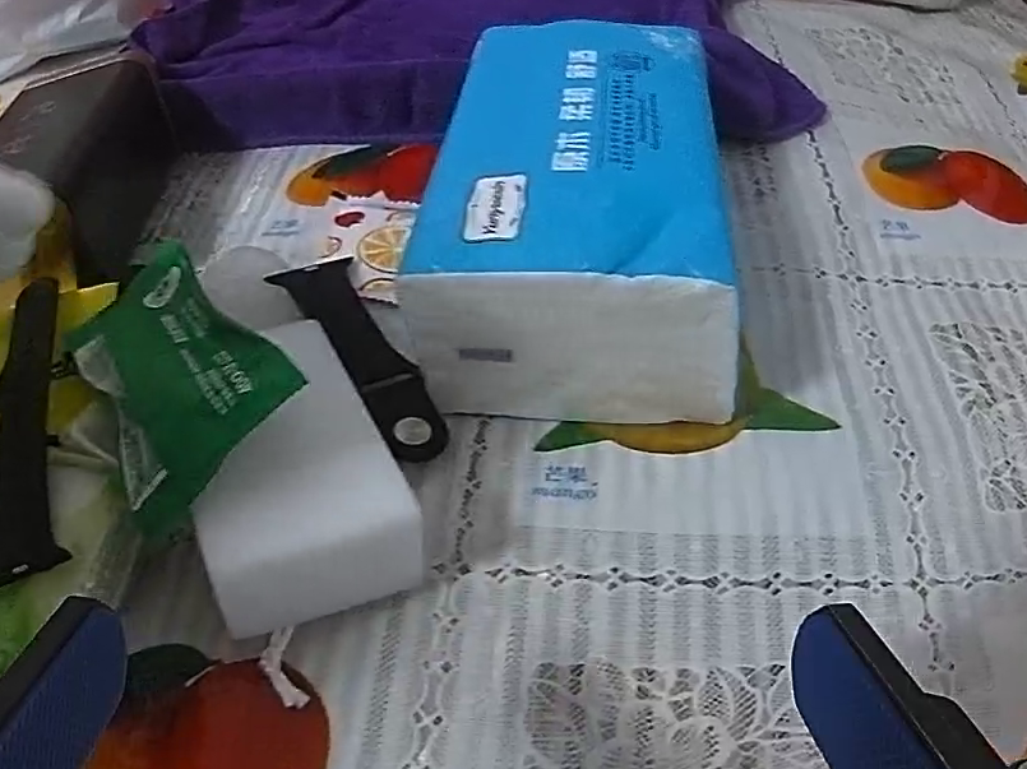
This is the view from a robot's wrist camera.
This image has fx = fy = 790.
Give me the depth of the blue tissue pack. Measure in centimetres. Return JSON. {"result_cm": 18.9}
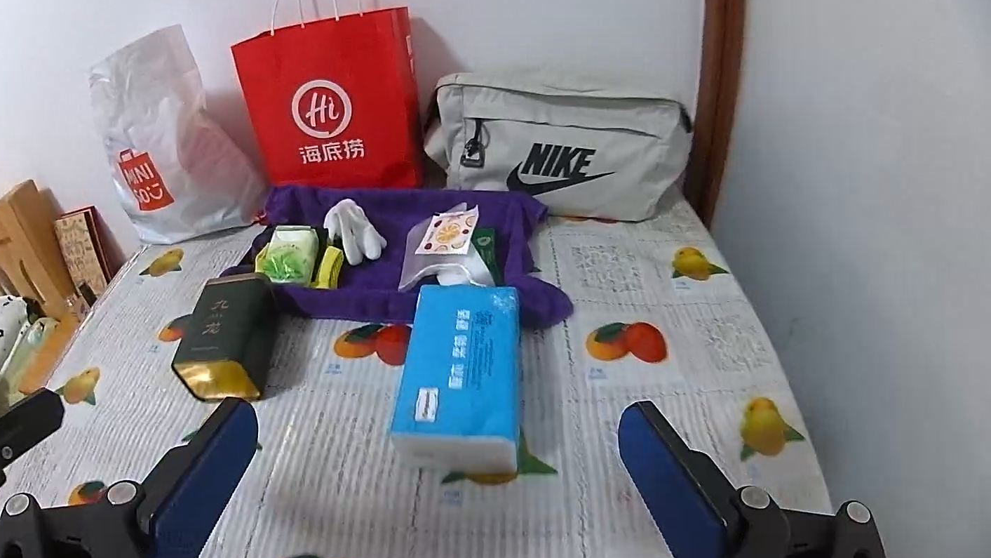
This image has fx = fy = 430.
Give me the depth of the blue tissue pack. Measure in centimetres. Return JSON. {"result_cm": 28.7}
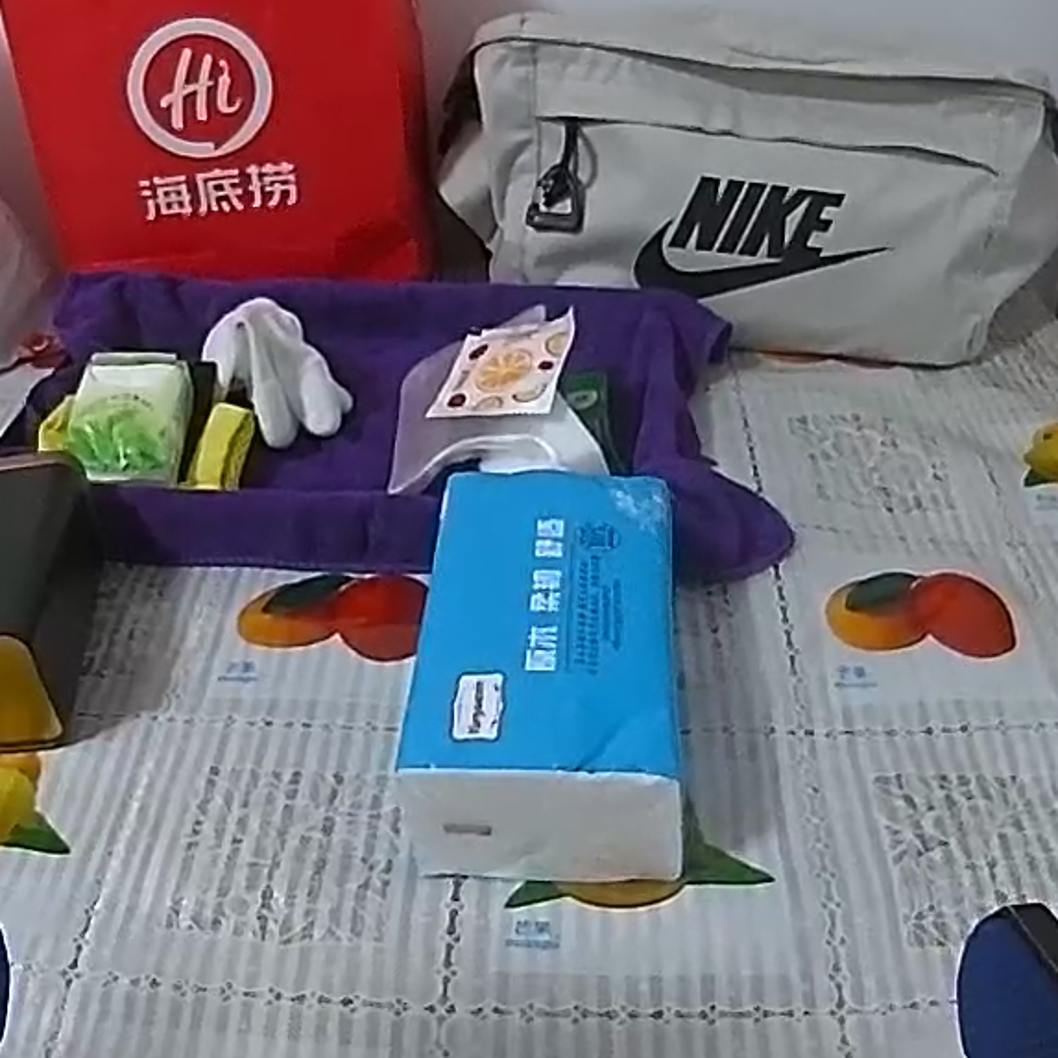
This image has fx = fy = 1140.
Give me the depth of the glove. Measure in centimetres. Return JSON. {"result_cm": 54.4}
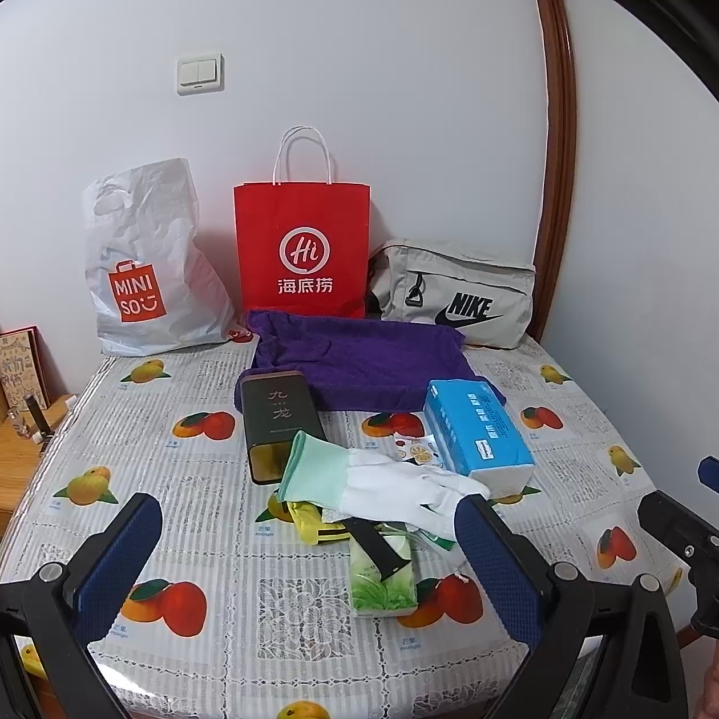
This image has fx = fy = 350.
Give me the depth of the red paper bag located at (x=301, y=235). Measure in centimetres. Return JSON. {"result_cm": 54.7}
